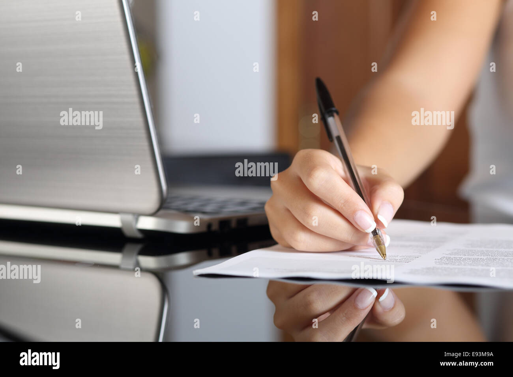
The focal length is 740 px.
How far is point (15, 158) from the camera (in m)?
0.551
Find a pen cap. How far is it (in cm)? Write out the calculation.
Pixel: (324, 104)
Opposite edges: (319, 78), (332, 141)
Size in the image = sqrt((332 - 319)^2 + (141 - 78)^2) = 64 px
Real size ≈ 5.0 cm
Depth = focal length * real size / size in the image = 740 * 5.0 / 64 = 57.8 cm
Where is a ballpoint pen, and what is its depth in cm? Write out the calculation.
Pixel: (345, 153)
Opposite edges: (315, 79), (384, 259)
Size in the image = sqrt((384 - 315)^2 + (259 - 79)^2) = 193 px
Real size ≈ 14.1 cm
Depth = focal length * real size / size in the image = 740 * 14.1 / 193 = 54.1 cm
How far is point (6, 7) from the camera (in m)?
0.519
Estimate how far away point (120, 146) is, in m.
0.511
